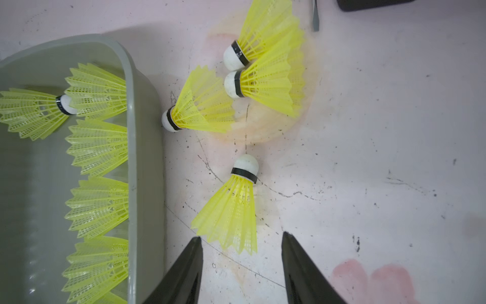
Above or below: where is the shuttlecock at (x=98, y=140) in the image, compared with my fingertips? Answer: Above
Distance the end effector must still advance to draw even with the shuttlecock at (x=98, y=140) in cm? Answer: About 10.0 cm
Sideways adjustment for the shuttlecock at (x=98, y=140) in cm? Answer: Left: 15.1 cm
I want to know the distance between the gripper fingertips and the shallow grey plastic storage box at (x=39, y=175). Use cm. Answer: About 34.6 cm
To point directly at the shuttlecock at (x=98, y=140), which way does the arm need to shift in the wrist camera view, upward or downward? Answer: Up
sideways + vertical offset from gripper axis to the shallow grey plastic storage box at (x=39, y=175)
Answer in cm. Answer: Left: 30.7 cm, down: 6.1 cm
